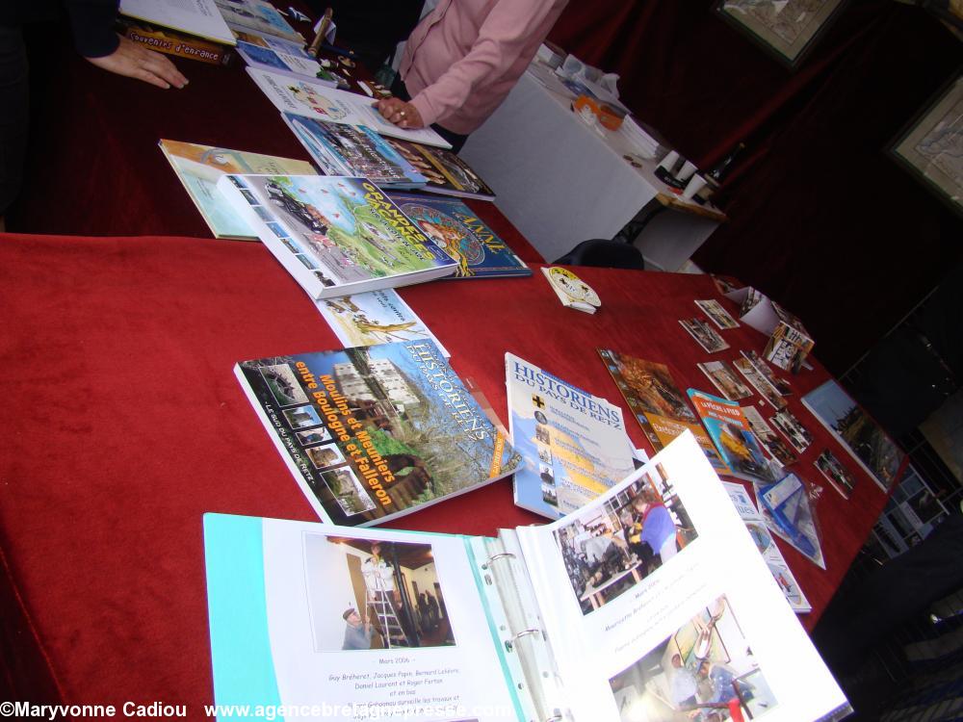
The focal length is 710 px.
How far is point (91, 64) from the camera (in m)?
1.067
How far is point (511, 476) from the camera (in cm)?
84.9
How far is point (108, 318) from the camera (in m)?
0.710
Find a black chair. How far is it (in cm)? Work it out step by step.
Location: (604, 255)
Endpoints: (556, 260), (641, 256)
Span in the image = sqrt((641 - 556)^2 + (260 - 256)^2) = 85 px
Actual span ≈ 21.9 cm
Distance = focal length * actual span / span in the image = 710 * 21.9 / 85 = 182.9 cm
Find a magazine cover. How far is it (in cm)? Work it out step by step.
Location: (376, 428)
Endpoints: (245, 392), (518, 463)
Span in the image = sqrt((518 - 245)^2 + (463 - 392)^2) = 282 px
Actual span ≈ 30.5 cm
Distance = focal length * actual span / span in the image = 710 * 30.5 / 282 = 76.8 cm
